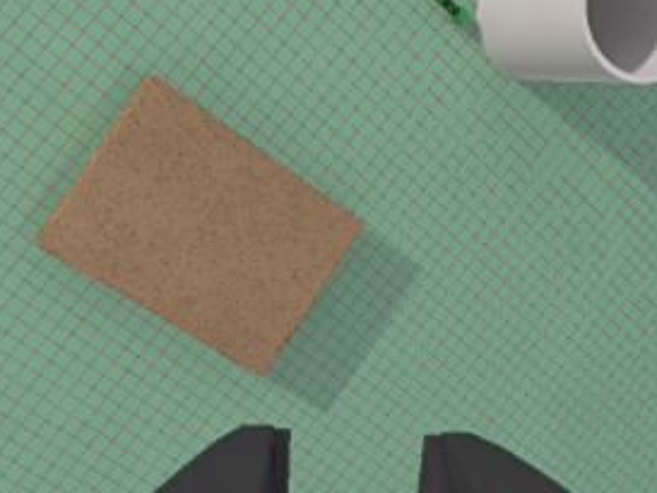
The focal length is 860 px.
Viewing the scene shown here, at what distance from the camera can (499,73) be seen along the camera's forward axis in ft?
1.486

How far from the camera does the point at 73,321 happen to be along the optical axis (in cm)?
40.8

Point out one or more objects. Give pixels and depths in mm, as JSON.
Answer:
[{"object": "mug", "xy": [624, 3], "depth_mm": 432}, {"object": "box", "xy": [200, 227], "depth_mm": 395}]

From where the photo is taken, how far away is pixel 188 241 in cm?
39.5

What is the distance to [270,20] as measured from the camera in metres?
0.409

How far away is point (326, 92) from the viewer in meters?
0.425

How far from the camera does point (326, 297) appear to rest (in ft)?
1.465
